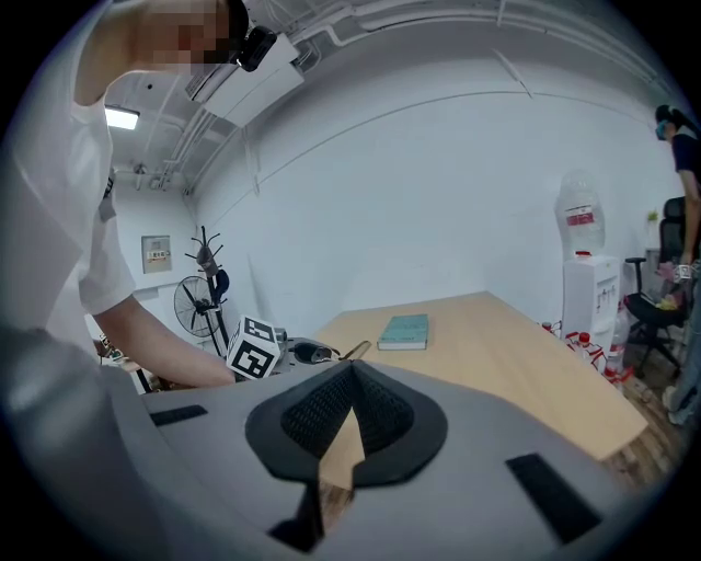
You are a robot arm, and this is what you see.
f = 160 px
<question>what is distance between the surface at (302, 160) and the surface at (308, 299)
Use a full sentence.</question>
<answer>The surface at (302, 160) and the surface at (308, 299) are 1.23 m apart.</answer>
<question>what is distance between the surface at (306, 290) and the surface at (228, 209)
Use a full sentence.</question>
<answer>The surface at (306, 290) and the surface at (228, 209) are 1.58 m apart.</answer>
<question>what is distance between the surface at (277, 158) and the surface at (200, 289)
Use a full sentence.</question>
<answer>The surface at (277, 158) and the surface at (200, 289) are 1.96 m apart.</answer>
